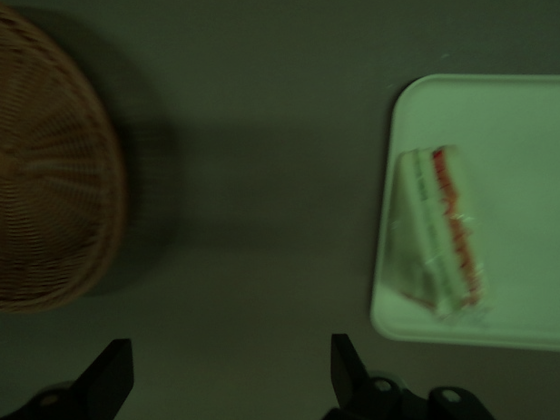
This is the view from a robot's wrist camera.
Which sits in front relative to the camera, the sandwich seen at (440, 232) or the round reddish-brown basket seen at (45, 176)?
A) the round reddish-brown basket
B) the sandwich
B
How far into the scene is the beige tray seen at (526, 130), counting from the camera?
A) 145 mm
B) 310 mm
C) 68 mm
B
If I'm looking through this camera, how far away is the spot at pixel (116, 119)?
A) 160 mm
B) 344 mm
B
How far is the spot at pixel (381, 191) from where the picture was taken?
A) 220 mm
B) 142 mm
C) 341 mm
C
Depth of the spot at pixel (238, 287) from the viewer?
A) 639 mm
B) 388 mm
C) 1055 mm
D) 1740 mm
B
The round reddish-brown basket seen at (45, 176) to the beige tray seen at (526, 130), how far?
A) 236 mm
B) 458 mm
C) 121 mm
B
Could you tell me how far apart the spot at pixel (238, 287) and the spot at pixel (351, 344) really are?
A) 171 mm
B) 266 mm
B
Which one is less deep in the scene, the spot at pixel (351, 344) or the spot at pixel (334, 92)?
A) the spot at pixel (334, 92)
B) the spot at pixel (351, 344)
B
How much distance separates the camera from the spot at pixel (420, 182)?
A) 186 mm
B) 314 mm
B
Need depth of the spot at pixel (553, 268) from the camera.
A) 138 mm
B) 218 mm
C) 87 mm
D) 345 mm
D
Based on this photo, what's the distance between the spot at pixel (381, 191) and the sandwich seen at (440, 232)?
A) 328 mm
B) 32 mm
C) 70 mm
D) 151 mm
C
